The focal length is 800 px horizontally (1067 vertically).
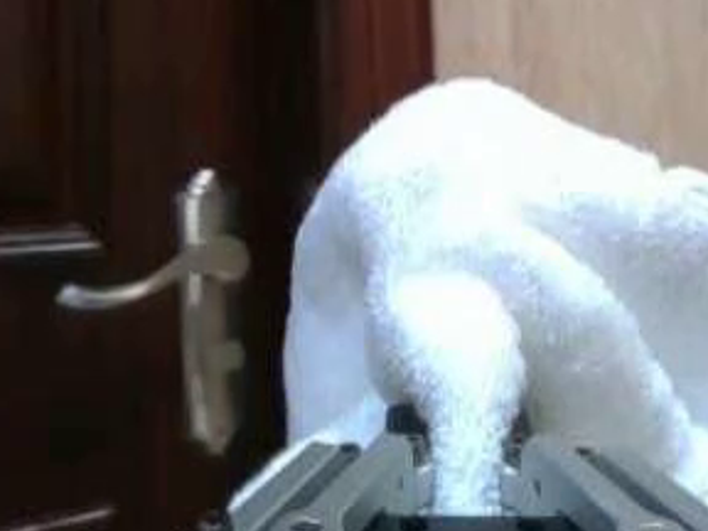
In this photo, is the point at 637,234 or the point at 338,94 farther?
the point at 338,94

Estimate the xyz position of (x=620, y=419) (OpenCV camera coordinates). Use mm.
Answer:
(65, 28, 194)

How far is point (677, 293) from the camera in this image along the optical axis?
0.666ft

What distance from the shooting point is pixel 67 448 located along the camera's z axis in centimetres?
55.0

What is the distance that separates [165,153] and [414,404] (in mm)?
425

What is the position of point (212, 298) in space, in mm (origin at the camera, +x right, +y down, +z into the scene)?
(-99, 16, 579)

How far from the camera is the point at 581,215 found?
7.78 inches

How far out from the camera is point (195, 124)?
1.910 feet

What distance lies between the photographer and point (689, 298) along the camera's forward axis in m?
0.20

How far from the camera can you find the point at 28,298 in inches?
21.18

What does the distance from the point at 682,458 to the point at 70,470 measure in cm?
44.5

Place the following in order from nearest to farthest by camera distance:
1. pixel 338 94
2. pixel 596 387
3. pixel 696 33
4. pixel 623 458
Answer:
pixel 623 458 → pixel 596 387 → pixel 338 94 → pixel 696 33

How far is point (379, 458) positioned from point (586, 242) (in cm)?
7.3

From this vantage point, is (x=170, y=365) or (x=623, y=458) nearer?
(x=623, y=458)

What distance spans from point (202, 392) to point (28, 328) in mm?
118

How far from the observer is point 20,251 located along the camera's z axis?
1.757 ft

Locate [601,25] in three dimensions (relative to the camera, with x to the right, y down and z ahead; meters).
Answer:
(0.194, -0.142, 0.611)

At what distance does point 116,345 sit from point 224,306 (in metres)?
0.07

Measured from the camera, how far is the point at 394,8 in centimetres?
52.1

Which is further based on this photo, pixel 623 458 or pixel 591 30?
pixel 591 30

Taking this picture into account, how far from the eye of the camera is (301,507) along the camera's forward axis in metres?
0.14

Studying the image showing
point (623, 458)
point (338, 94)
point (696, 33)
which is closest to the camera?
point (623, 458)

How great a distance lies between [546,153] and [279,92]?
41.5 centimetres
